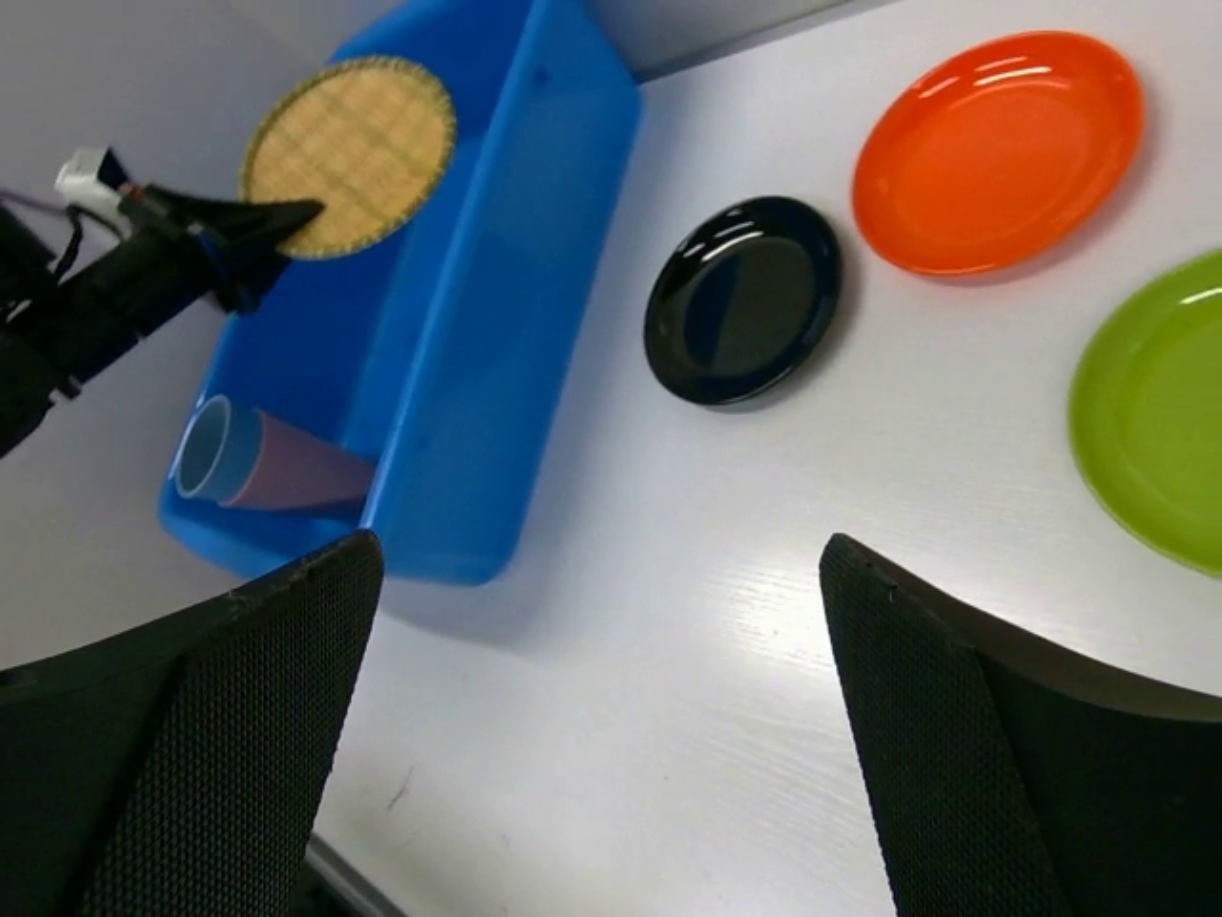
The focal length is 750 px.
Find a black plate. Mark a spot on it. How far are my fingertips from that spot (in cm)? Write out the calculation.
Where the fingertips would meet: at (597, 549), depth: about 14.9 cm
Black plate: at (745, 297), depth: about 49.9 cm
Ahead = object depth - fingertip depth = 49.9 - 14.9 = 35.0 cm
Right of the fingertips: about 8.4 cm
Down from the fingertips: about -12.3 cm
Distance = sqrt(ahead^2 + right^2 + down^2) = sqrt(35.0^2 + 8.4^2 + (-12.3)^2) = 38.0 cm
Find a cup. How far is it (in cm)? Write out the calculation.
Location: (243, 459)
Edge pixels: (258, 510), (291, 424)
Apparent size = sqrt((291 - 258)^2 + (510 - 424)^2) = 92 px
Actual size: about 7.7 cm
Depth = focal length * actual size / apparent size = 750 * 7.7 / 92 = 62.8 cm
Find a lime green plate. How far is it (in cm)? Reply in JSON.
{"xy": [1148, 383], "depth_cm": 33.6}
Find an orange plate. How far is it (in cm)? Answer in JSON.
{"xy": [1012, 138], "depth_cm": 41.5}
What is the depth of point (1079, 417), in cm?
34.2
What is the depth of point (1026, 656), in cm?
8.5
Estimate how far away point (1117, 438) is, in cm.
33.6
